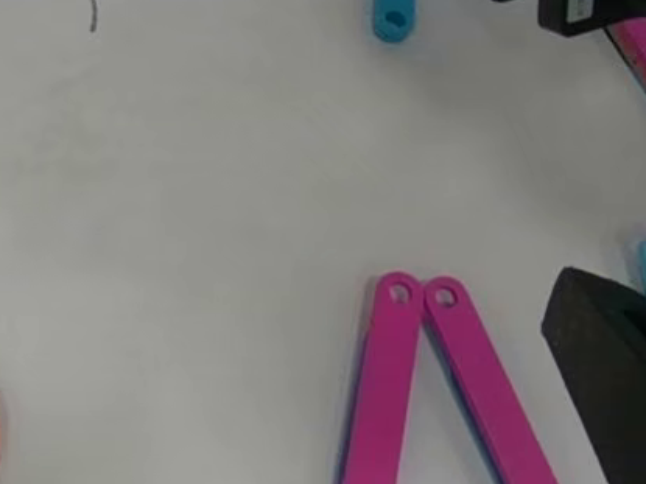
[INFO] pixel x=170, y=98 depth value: 46 cm.
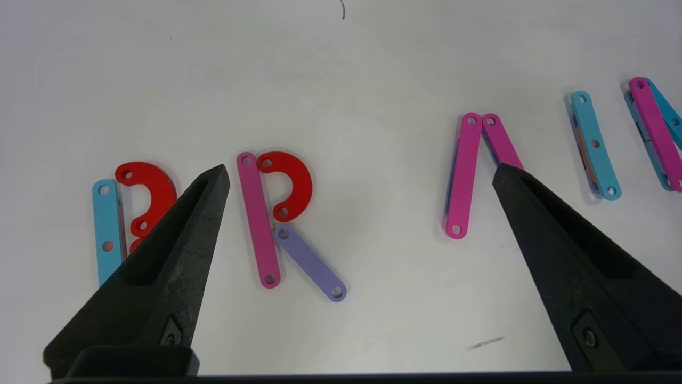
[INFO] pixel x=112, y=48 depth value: 36 cm.
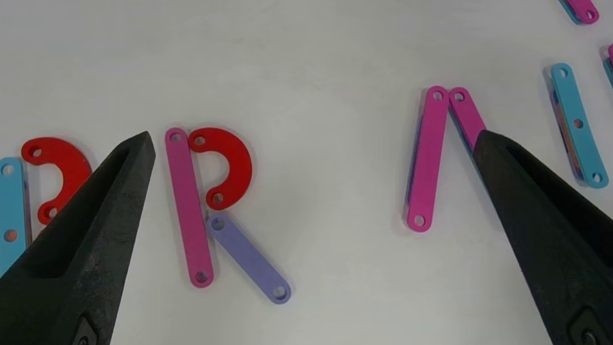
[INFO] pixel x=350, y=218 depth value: 35 cm.
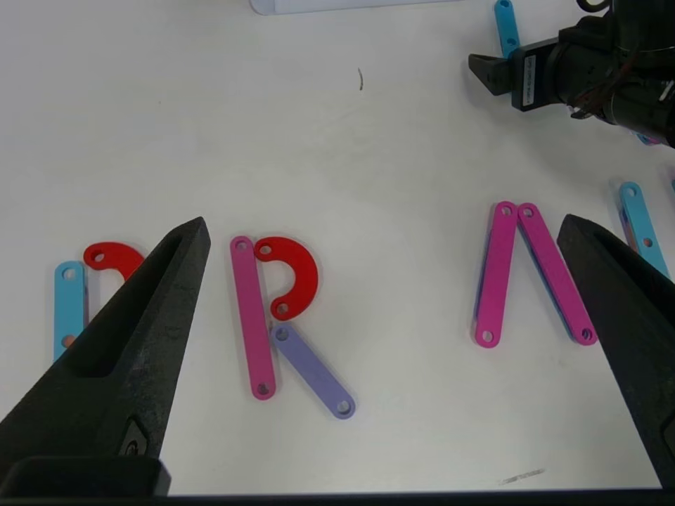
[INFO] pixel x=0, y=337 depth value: 34 cm.
